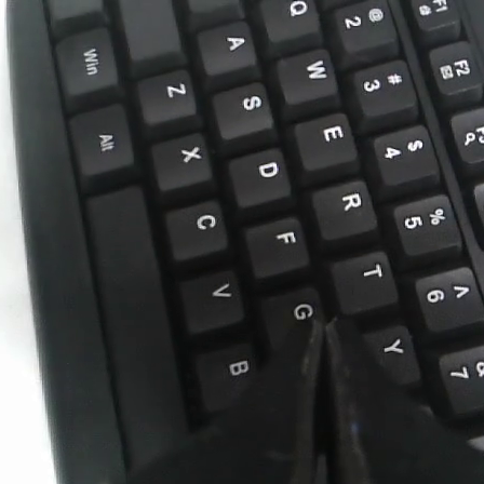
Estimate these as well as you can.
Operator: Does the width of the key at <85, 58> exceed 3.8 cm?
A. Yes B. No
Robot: B
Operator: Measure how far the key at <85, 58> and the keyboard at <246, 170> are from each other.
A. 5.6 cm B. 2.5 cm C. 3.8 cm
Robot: A
